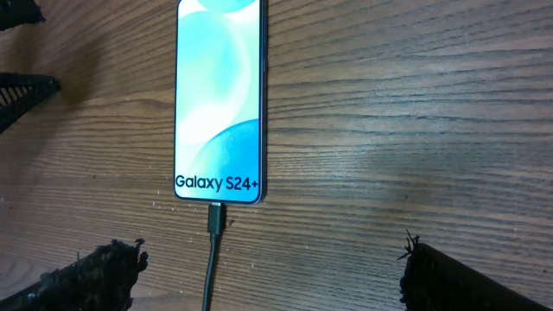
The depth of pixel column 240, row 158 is 7.7 inches.
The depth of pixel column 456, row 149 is 6.1 inches.
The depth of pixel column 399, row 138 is 6.5 inches.
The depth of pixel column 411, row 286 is 3.7 inches.
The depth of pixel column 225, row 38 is 7.9 inches.
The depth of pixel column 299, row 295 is 7.3 inches.
